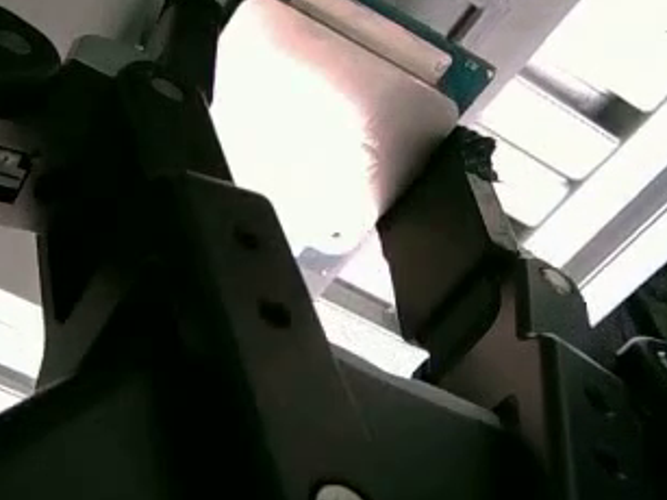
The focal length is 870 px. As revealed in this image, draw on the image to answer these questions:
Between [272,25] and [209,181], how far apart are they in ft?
0.155

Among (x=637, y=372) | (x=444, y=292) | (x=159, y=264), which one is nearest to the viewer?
(x=159, y=264)

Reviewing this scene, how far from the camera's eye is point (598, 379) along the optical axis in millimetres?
102

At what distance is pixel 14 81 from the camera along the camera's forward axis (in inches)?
3.79

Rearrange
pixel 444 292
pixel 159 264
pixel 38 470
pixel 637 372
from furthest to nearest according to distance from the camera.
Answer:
pixel 444 292, pixel 637 372, pixel 159 264, pixel 38 470

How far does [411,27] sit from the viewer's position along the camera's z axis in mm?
138

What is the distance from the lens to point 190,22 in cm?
12.7

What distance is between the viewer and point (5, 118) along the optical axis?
0.322ft

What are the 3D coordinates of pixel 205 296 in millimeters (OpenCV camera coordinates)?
(-11, 4, 77)

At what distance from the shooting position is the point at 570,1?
18.1 cm

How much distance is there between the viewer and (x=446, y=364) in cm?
12.6

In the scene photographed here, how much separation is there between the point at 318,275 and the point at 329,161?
1.06 inches

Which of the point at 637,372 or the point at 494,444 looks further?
the point at 637,372

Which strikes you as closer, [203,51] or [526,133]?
[203,51]

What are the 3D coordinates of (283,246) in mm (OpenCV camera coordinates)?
(-5, 0, 89)

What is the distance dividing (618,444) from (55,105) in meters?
0.073

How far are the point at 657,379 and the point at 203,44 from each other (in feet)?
0.247

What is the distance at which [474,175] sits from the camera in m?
0.142

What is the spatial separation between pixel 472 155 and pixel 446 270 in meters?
0.021

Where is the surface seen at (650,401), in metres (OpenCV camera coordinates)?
(0.038, 0.018, 0.110)

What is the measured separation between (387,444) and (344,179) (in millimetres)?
74

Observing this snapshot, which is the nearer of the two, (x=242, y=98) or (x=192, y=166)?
(x=192, y=166)

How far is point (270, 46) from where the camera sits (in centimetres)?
13.2
